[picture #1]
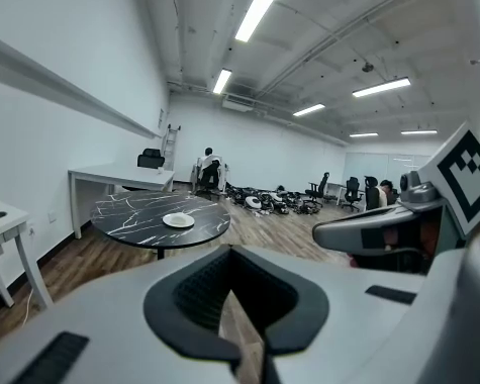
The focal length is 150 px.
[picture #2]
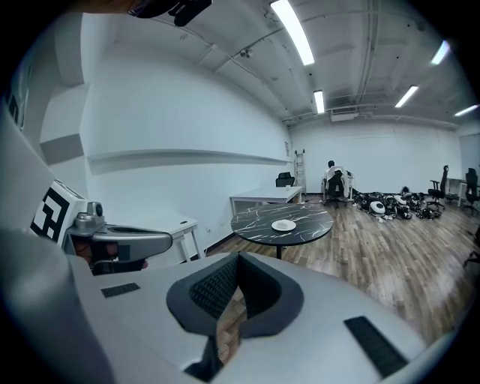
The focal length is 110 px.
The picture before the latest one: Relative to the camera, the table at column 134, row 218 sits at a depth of 2.0ft.
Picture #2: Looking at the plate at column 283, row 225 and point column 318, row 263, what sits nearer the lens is the plate at column 283, row 225.
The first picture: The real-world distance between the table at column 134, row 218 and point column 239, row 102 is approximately 15.3ft.
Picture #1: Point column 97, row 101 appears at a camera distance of 3.3ft.
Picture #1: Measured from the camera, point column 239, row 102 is 13.9ft away.
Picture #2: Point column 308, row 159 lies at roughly 13.4ft from the camera.
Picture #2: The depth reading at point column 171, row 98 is 3.4ft.
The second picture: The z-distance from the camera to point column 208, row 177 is 5.3ft.
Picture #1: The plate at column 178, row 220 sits 2.3ft from the camera.
